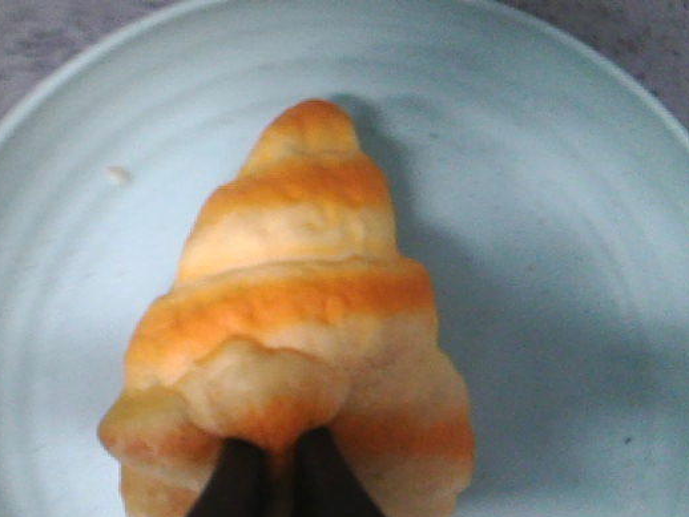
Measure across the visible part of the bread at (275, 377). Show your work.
Actual span ≈ 6.8 cm
Opposite edges: (110, 452), (434, 307)
Span in the image = √((434 - 110)² + (452 - 307)²) = 355 px
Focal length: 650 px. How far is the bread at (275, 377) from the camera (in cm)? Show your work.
Distance = focal length × actual span / span in the image = 650 × 6.8 / 355 = 12.5 cm
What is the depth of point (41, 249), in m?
0.158
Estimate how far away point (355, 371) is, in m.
0.117
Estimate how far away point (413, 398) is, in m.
0.120
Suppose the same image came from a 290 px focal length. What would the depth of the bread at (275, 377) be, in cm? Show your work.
Distance = focal length × actual span / span in the image = 290 × 6.8 / 355 = 5.6 cm
